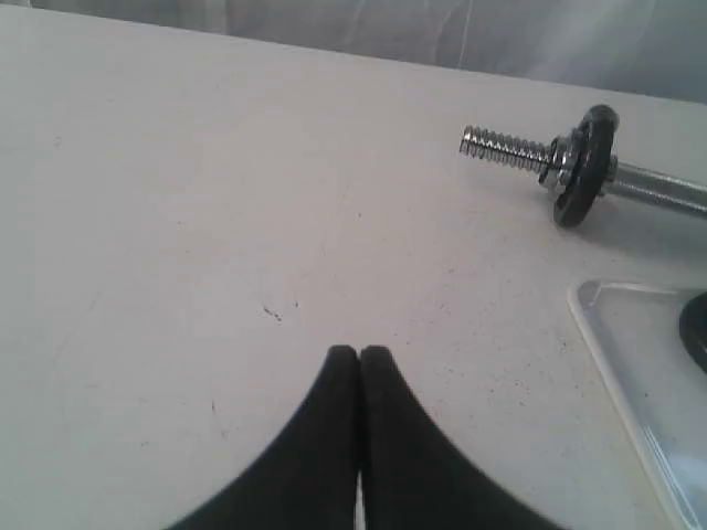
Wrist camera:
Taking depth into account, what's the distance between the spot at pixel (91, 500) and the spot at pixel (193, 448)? 4.2cm
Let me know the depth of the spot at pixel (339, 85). 59.6cm
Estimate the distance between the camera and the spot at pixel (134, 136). 44.3cm
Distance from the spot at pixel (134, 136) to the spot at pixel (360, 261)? 22.3cm
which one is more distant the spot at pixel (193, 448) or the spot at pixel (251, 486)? The spot at pixel (193, 448)
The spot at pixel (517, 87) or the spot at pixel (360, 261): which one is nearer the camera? The spot at pixel (360, 261)
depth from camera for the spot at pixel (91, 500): 21.3cm
